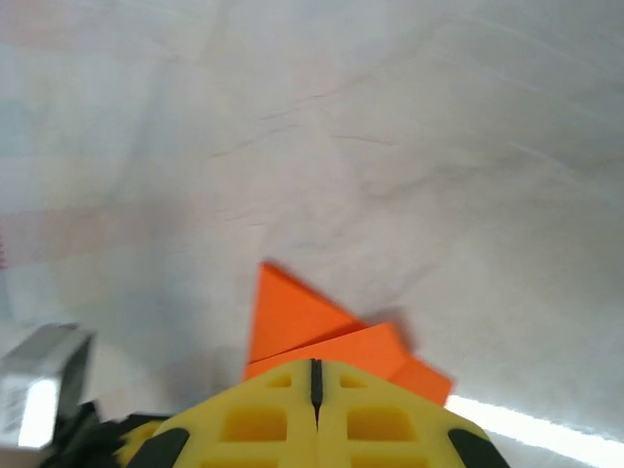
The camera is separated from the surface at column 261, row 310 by 197 millimeters.
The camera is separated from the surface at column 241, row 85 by 182 millimeters.
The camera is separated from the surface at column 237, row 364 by 221 millimeters.
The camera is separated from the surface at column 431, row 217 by 131 millimeters.
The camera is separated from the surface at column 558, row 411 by 115 millimeters.
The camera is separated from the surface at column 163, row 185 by 243 millimeters.
